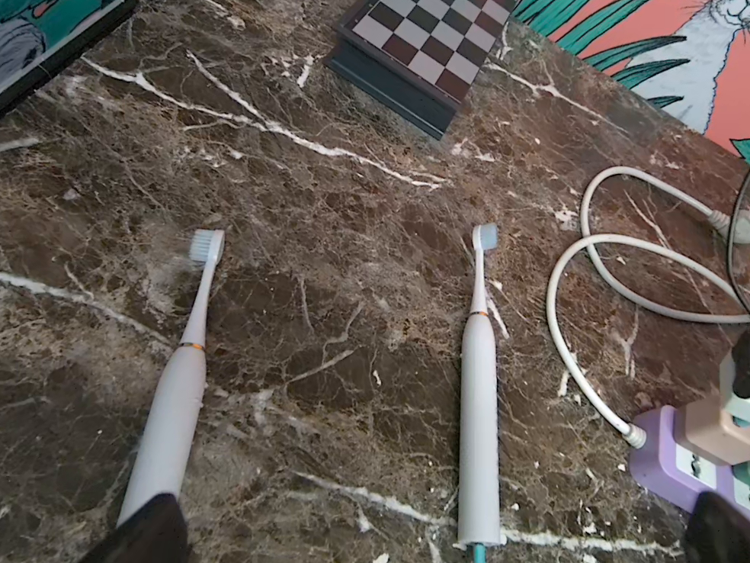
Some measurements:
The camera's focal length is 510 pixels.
to line up with the gripper, the purple power strip at x=661, y=465 should go in the frame to the left.
Keeping the gripper fixed, to line up with it the white electric toothbrush at x=163, y=456 would have to be pushed in this view to the right.
